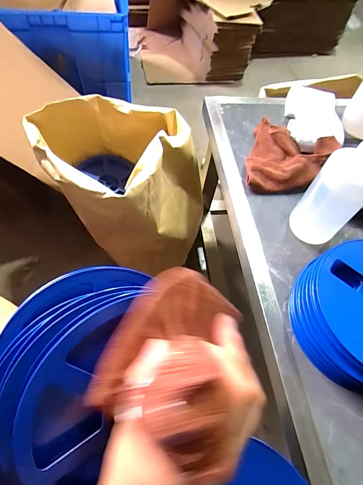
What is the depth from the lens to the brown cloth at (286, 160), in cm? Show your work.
Edge pixels: (252, 146), (340, 146)
Actual size parallel to the image plane ≈ 15.9 cm
Apparent size = 340 − 252 = 88 px
Focal length ≈ 300 px
Distance from the camera = focal length × actual size / apparent size = 300 × 15.9 / 88 = 54.2 cm
